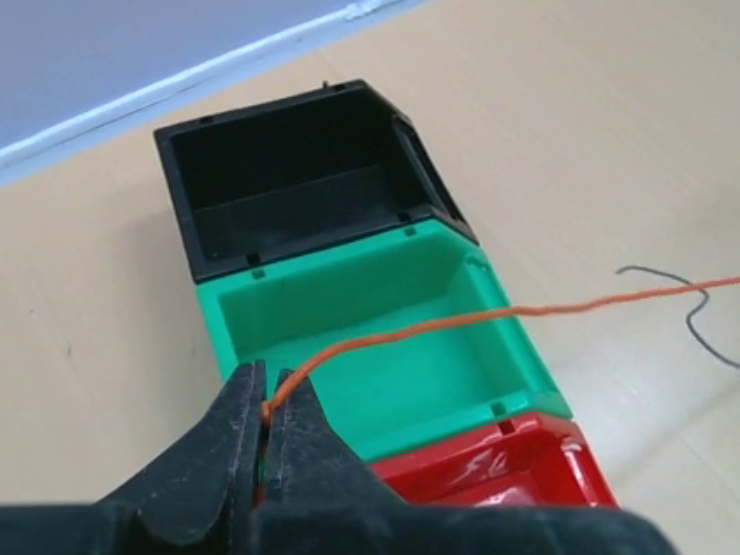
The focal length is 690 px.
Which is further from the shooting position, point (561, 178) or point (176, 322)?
point (561, 178)

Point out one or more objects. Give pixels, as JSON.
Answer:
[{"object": "orange cable", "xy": [435, 325]}]

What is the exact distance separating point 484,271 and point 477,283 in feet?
0.060

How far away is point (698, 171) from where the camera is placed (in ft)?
1.756

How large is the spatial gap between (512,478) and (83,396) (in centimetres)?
26.0

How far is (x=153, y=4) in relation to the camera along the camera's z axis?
0.504m

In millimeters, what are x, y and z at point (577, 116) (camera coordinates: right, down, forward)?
(160, -125, 559)

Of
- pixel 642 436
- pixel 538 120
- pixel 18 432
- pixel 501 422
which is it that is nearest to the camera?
pixel 501 422

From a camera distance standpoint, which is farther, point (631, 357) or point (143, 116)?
point (143, 116)

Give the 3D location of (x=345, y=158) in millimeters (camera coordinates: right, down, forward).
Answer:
(-19, -85, 498)

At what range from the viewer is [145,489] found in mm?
79

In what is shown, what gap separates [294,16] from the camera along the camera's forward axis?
0.597 m

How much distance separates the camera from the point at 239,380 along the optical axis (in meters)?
0.130

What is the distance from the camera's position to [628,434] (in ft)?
1.376

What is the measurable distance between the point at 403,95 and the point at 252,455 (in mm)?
501

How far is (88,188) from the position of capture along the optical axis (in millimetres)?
493

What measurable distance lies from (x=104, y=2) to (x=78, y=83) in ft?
0.223

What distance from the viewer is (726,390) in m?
0.439
